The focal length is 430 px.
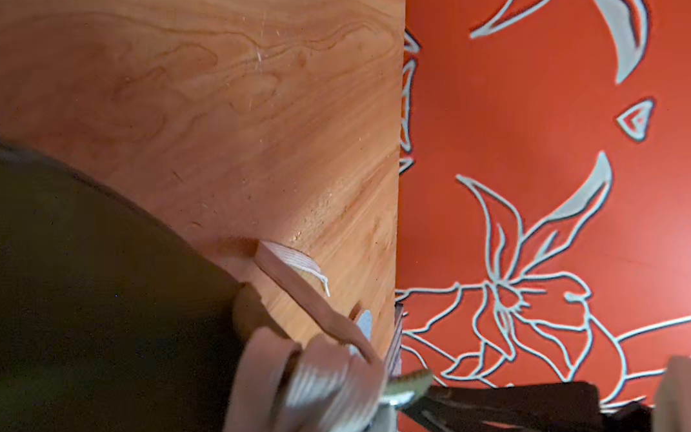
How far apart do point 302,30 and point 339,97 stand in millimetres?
72

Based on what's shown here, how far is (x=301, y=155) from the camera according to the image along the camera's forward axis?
258 millimetres

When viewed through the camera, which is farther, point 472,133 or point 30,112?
point 472,133

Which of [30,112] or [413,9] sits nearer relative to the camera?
[30,112]

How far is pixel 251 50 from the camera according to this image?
0.642 ft

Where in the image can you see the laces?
(324, 394)

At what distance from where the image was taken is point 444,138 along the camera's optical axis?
0.581 metres

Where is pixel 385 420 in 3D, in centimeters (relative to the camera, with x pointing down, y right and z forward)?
(4.5, 0.9, 10.1)

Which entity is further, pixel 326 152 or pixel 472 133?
pixel 472 133

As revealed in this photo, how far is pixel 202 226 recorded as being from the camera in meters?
0.174

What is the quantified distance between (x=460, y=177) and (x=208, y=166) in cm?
46.8

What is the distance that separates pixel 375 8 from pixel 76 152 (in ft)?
0.995

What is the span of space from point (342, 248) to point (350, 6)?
166 mm

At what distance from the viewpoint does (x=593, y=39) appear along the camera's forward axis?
493 mm

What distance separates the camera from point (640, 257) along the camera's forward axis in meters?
0.551

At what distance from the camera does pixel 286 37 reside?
0.741 ft

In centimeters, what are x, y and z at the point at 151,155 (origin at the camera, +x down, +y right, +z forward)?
(-1.9, -6.5, 14.3)

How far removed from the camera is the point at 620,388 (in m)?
0.617
